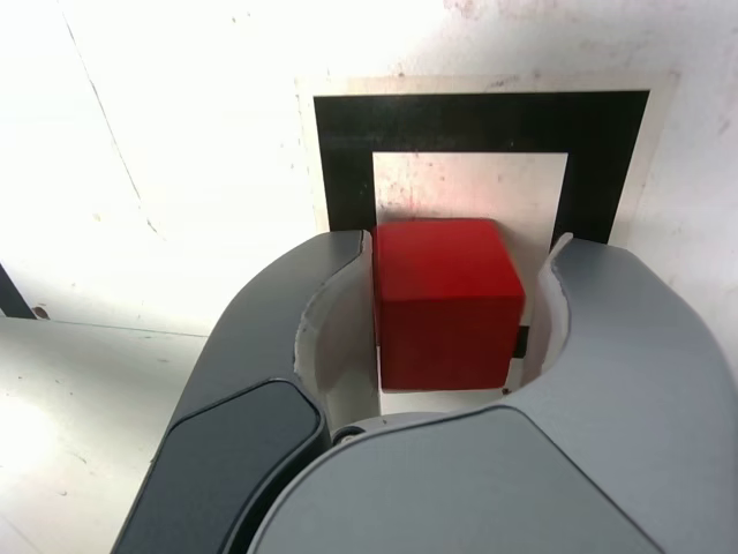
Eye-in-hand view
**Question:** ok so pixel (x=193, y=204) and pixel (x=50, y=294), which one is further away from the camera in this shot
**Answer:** Pixel (x=50, y=294).

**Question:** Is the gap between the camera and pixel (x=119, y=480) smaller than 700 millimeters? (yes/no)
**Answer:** Yes.

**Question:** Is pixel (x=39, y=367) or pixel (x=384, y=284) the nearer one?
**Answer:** Pixel (x=384, y=284).

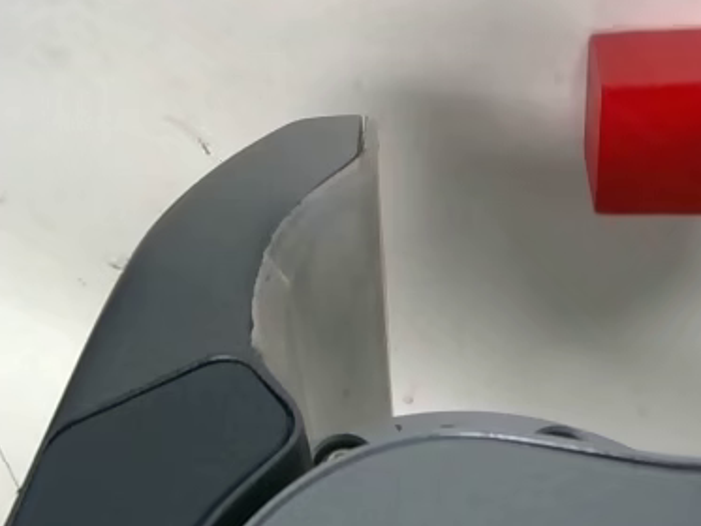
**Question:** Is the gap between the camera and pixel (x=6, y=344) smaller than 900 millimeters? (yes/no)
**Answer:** Yes.

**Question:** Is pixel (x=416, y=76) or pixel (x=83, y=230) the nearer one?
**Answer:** Pixel (x=416, y=76).

